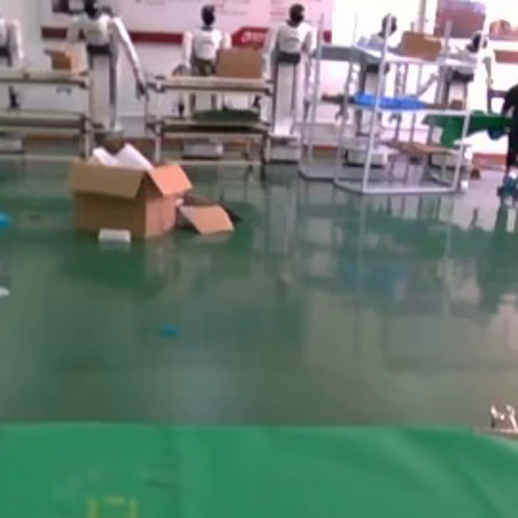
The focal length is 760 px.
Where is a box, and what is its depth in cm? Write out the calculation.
Position in the image: (116, 198)
Edges: (73, 198), (176, 201)
Apparent size = √((176 - 73)² + (201 - 198)²) = 103 px
Actual size ≈ 61.0 cm
Depth = focal length × actual size / apparent size = 760 × 61.0 / 103 = 450.1 cm
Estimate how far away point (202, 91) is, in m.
6.67
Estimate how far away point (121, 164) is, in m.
4.30
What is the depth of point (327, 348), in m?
3.27
